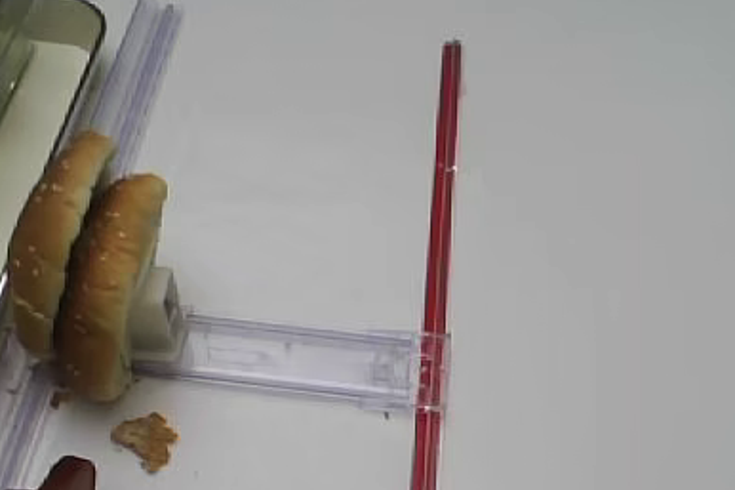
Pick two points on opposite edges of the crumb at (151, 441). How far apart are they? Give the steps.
Physical size ≈ 2.2 cm
Edge pixels: (130, 422), (168, 456)
Size in the image = √((168 − 130)² + (456 − 422)²) = 51 px
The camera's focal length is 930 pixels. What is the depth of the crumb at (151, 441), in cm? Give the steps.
Depth = focal length × physical size ÷ size in the image = 930 × 2.2 ÷ 51 = 40.1 cm
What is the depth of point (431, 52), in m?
0.53
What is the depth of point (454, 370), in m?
0.40
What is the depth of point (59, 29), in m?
0.51
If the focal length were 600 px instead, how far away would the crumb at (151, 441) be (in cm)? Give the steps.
Depth = focal length × physical size ÷ size in the image = 600 × 2.2 ÷ 51 = 25.9 cm
